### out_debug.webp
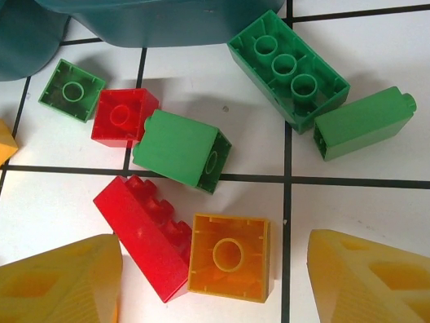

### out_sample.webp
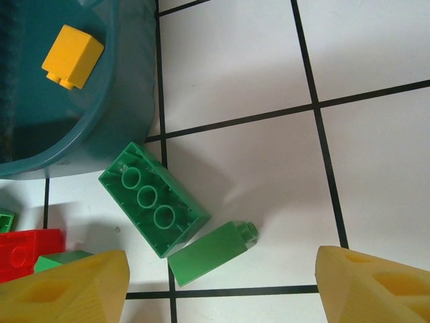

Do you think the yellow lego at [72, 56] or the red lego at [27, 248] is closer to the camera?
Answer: The red lego
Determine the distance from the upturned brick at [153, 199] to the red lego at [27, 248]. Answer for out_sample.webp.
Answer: 8.8 cm
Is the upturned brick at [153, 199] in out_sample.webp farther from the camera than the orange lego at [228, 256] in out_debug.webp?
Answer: Yes
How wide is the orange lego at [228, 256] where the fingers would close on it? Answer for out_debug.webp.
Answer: 3.2 cm
